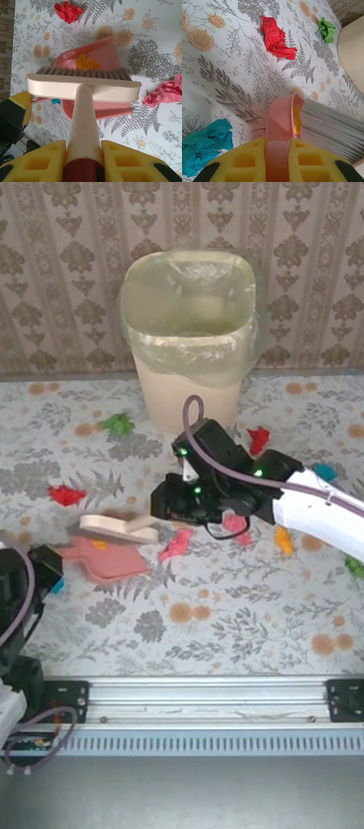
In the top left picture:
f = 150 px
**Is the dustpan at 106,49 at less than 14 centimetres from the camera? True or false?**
False.

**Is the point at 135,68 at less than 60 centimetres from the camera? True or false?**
True.

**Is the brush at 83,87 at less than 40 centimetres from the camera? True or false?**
True.

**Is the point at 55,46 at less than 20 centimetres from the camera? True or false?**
False.

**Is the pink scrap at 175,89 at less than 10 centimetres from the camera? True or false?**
False.

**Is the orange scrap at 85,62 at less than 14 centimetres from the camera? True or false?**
False.

